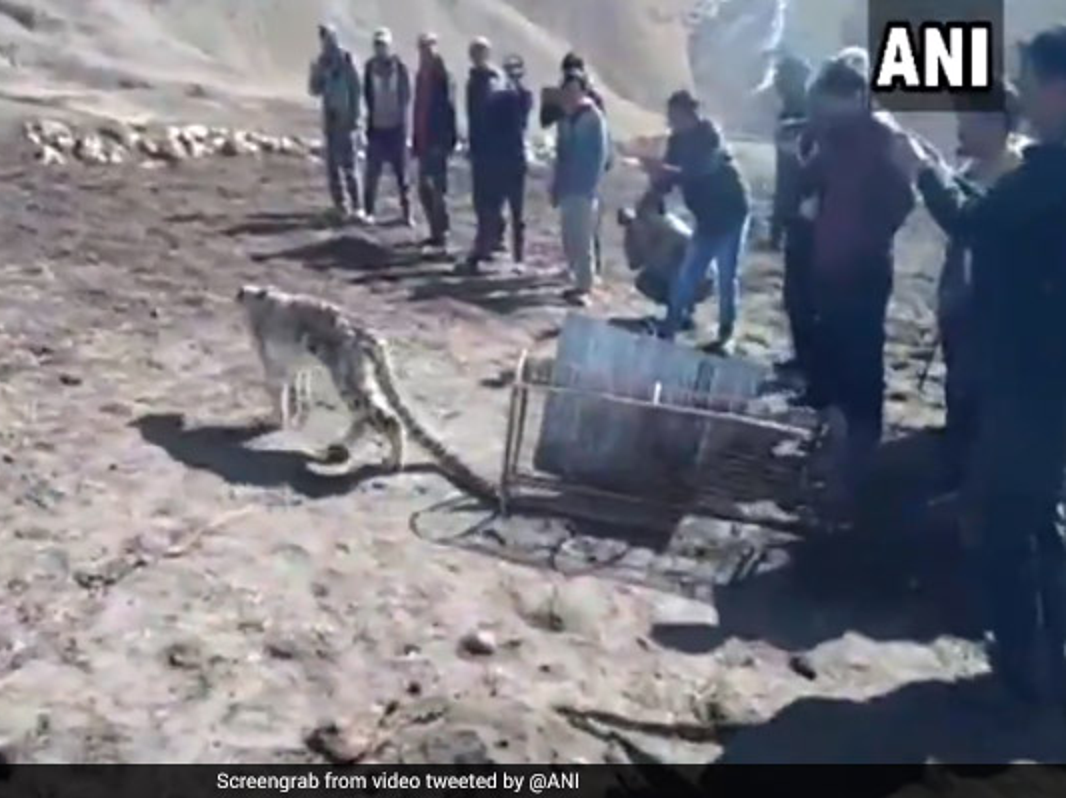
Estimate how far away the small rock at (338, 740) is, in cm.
514.8
